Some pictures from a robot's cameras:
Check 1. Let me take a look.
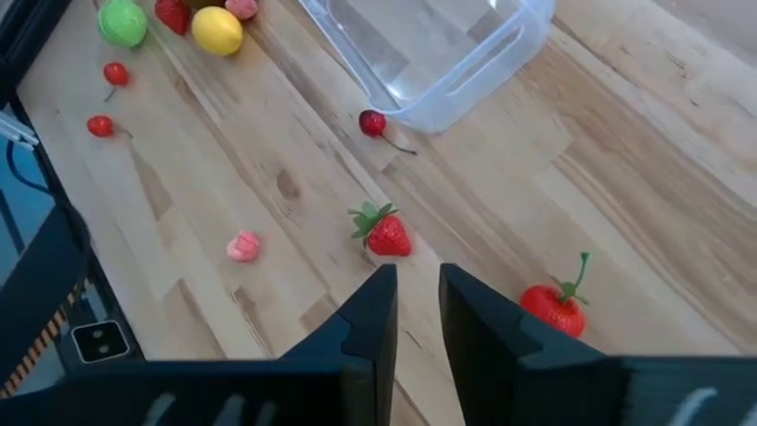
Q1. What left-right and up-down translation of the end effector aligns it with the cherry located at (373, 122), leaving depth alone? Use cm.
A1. Left by 2.0 centimetres, then up by 1.7 centimetres

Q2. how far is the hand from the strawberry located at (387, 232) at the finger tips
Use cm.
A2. 17.8 centimetres

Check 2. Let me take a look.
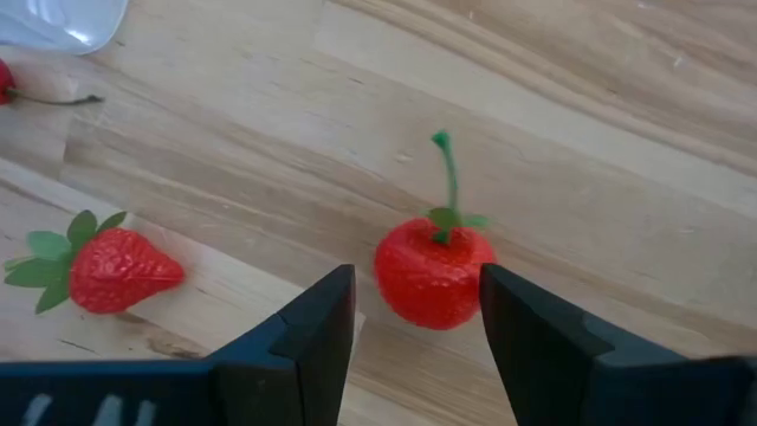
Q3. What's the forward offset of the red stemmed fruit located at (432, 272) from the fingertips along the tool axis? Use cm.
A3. 1.2 centimetres

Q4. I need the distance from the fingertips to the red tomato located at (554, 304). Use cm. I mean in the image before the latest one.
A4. 16.7 centimetres

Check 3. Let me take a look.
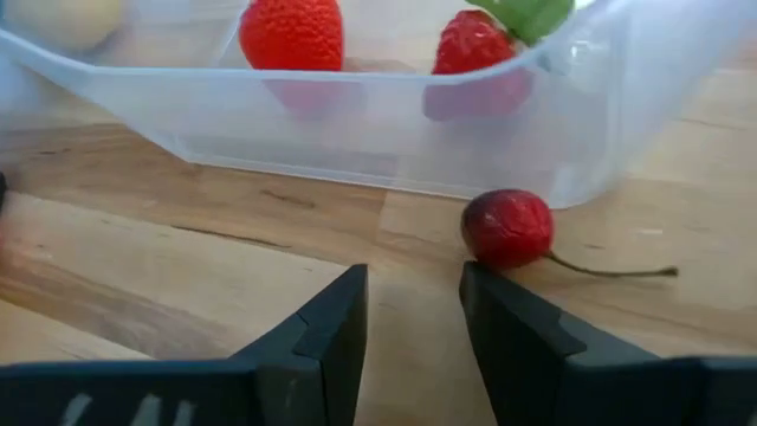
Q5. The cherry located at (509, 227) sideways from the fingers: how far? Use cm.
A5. Right by 2.2 centimetres

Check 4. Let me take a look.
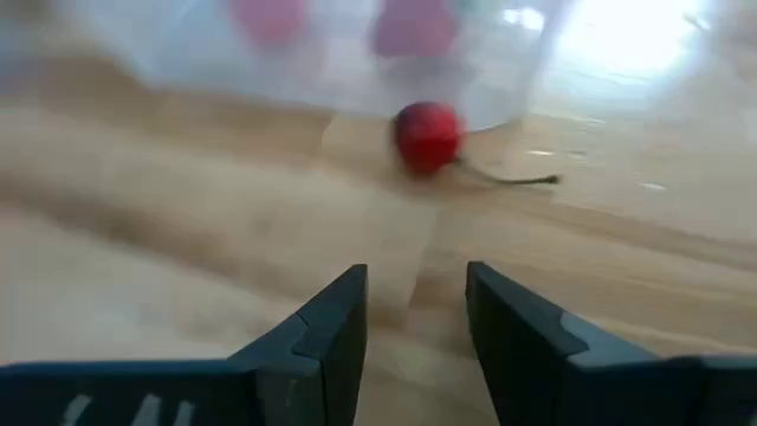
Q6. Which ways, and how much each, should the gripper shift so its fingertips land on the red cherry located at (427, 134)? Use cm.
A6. Right by 0.4 centimetres, then up by 3.6 centimetres, then forward by 3.2 centimetres

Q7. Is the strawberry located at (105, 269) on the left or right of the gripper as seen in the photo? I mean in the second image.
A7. Left

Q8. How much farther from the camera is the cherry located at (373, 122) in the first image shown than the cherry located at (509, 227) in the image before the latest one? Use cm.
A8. 20.9 centimetres

